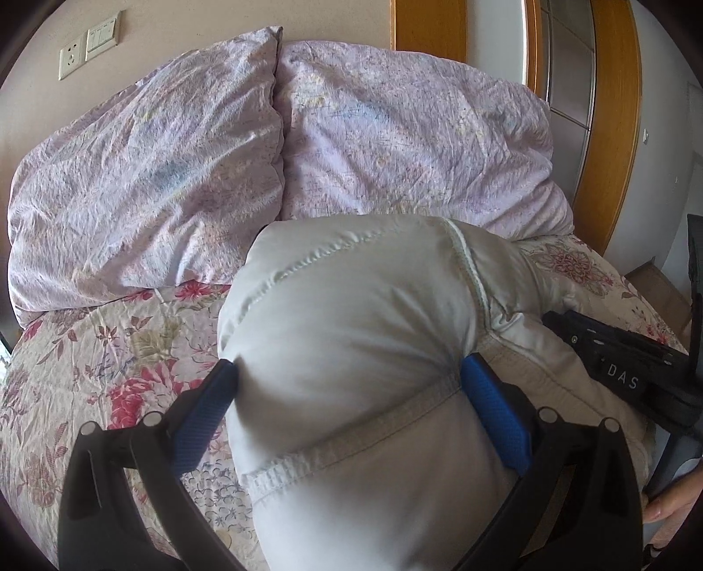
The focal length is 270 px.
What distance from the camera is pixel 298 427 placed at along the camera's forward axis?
89 millimetres

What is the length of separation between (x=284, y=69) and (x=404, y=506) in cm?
44.9

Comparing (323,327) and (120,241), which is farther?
(120,241)

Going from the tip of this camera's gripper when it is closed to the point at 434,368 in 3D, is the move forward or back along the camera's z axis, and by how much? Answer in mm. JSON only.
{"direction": "back", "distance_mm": 25}

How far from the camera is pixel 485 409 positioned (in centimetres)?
8.5

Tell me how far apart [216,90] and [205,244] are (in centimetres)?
20.6

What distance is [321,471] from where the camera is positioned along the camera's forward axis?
0.255 feet

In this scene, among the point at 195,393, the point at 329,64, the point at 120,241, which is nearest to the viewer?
the point at 195,393

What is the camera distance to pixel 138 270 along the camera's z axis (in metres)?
0.28

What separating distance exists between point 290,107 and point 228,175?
0.405 feet

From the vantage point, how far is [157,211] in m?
0.25

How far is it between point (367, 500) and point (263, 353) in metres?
0.07

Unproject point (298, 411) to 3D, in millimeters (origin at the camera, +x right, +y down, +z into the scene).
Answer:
(-19, 47, 92)

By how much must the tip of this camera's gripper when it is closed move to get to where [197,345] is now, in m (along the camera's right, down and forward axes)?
(-0.152, 0.024, 0.104)

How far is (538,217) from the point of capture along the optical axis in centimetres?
38.1

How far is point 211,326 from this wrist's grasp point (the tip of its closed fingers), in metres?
0.19

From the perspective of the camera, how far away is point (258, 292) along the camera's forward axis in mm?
124

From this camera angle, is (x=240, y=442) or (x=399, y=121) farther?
(x=399, y=121)

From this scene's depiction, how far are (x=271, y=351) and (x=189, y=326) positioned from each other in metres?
0.21

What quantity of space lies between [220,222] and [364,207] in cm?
17.5

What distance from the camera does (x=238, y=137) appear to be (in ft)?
0.90

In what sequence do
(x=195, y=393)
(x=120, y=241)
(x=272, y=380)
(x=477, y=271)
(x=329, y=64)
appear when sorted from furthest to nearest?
(x=329, y=64) > (x=120, y=241) > (x=477, y=271) > (x=272, y=380) > (x=195, y=393)

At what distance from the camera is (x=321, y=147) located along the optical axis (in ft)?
1.03

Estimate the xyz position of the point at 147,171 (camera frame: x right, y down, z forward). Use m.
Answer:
(-0.255, -0.146, 0.245)

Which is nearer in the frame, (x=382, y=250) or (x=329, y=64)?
(x=382, y=250)

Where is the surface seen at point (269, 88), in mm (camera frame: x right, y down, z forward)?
(-106, -261, 272)

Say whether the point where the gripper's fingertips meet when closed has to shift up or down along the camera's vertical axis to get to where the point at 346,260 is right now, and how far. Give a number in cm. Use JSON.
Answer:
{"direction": "up", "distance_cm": 4.7}
